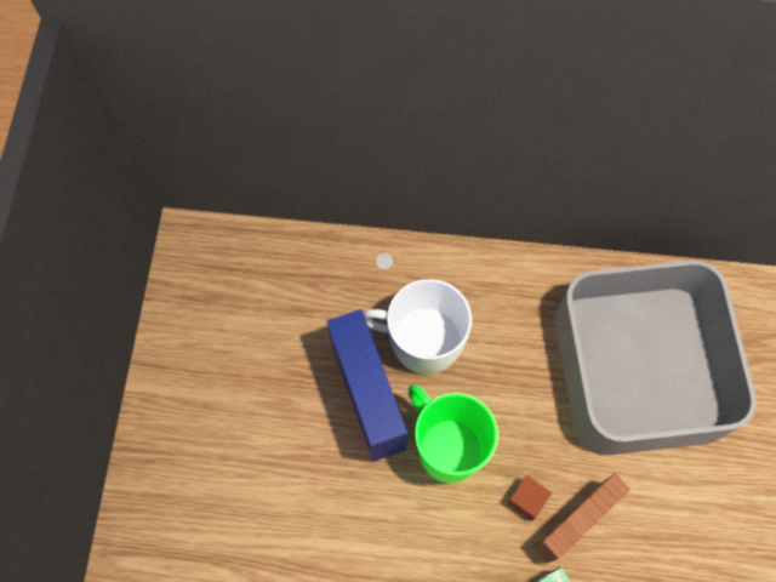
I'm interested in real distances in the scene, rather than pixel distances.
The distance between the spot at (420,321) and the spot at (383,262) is 3.7 inches.
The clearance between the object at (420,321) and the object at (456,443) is 1.1 inches.
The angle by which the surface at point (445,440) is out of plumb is 90°.
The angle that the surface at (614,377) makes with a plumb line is 90°.
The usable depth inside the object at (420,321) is 3.4 inches.
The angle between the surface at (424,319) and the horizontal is 0°.
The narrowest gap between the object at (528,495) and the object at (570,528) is 0.9 inches.
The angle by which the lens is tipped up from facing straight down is 20°.
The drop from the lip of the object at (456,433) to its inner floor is 4.0 inches.
